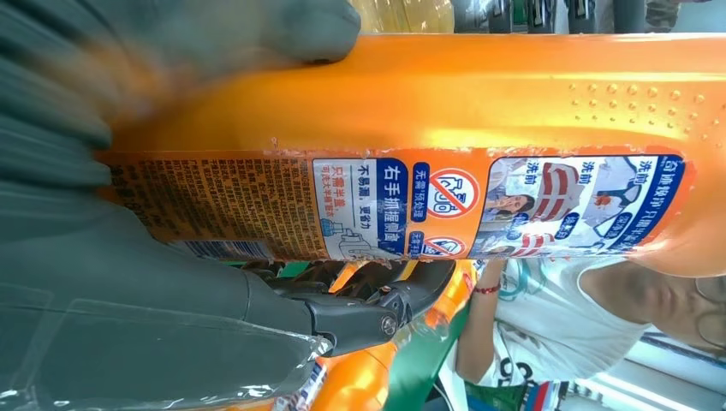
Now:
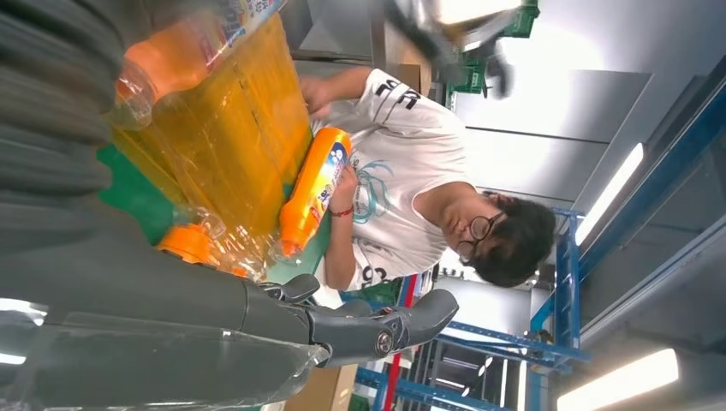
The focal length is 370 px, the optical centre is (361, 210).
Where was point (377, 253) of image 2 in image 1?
[520, 343]
